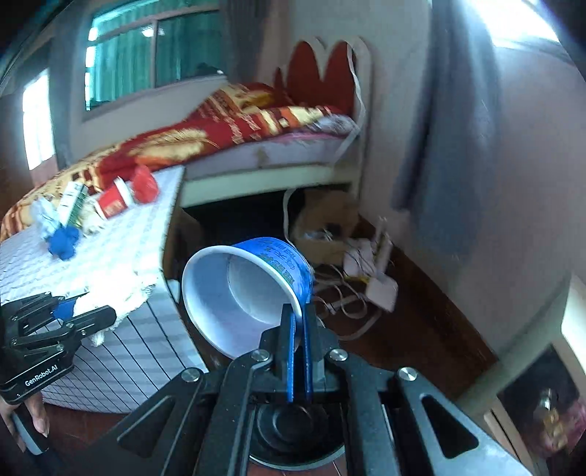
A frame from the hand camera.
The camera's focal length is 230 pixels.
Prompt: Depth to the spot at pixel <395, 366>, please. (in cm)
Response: Looks like 55.7cm.

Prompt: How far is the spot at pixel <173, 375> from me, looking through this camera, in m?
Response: About 0.316m.

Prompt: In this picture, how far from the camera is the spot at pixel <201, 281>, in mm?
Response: It's about 135mm away.

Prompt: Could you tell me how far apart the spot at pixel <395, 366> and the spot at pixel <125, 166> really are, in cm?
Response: Around 108.2cm, point to point.

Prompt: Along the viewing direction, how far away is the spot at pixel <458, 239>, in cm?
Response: The camera is 42.3cm from the spot at pixel <458, 239>.

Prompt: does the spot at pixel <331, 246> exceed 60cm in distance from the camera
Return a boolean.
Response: True

